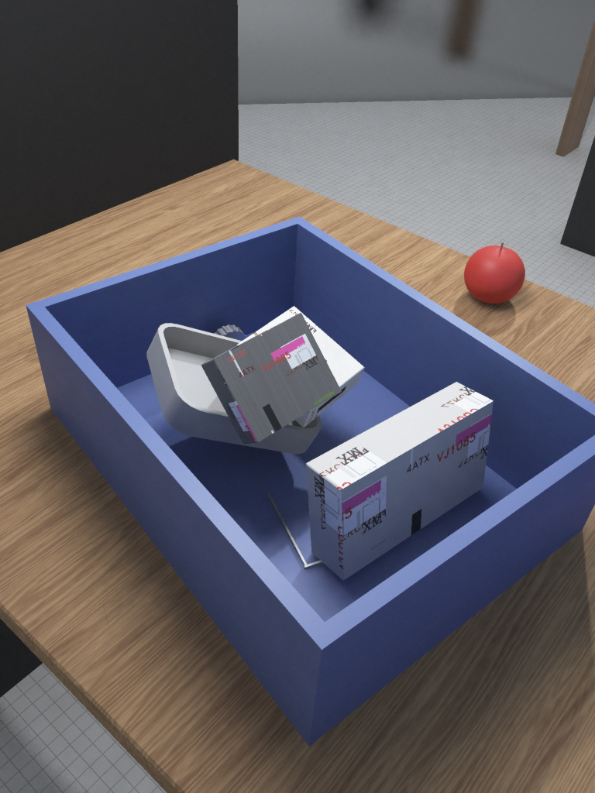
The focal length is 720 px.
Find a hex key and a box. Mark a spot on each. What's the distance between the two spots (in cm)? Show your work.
Hex key: at (291, 537), depth ~ 58.2 cm
Box: at (271, 379), depth ~ 54.4 cm
Gap in the image plane ~ 12.9 cm
Depth gap = 58.2 - 54.4 = 3.8 cm
Total distance = sqrt(gap in the image plane**2 + depth gap**2) = sqrt(12.9**2 + 3.8**2) = 13.4 cm
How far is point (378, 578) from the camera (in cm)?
56.0
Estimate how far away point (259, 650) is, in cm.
46.9
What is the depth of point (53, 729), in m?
1.298
